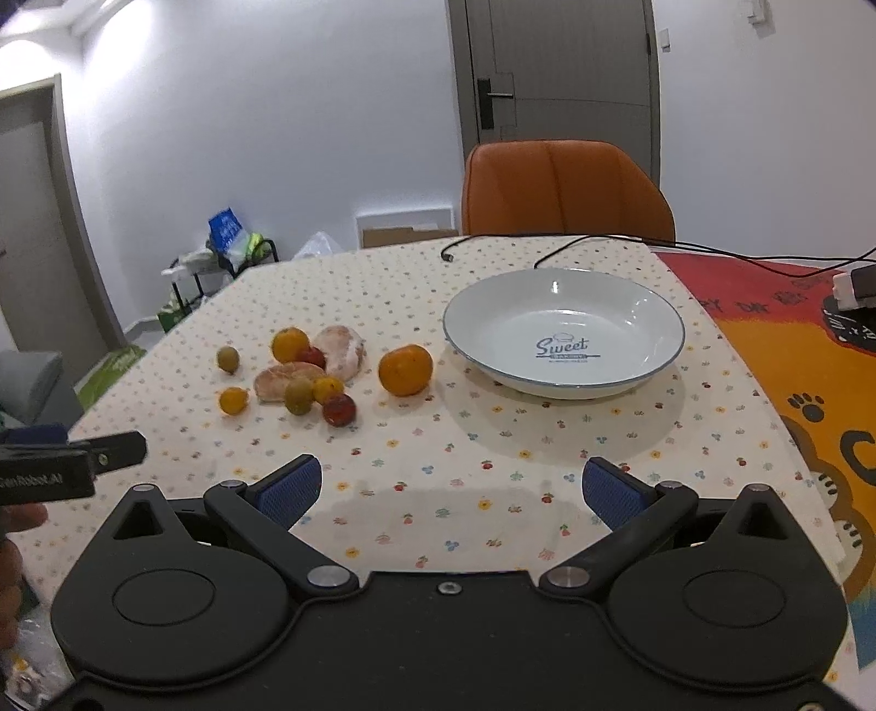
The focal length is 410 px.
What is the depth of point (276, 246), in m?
1.917
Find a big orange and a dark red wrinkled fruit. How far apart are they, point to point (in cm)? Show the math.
Big orange: pixel (405, 368), depth ≈ 30.7 cm
Dark red wrinkled fruit: pixel (339, 411), depth ≈ 29.3 cm
Offset across the image ≈ 5.8 cm
Depth offset = 30.7 - 29.3 = 1.4 cm
Total distance = √(offset across the image² + depth offset²) = √(5.8² + 1.4²) = 6.0 cm
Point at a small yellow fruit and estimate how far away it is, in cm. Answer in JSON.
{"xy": [323, 386], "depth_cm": 31.1}
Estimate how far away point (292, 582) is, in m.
0.054
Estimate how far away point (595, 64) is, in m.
1.317
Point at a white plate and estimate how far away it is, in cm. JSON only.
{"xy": [564, 334], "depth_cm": 36.7}
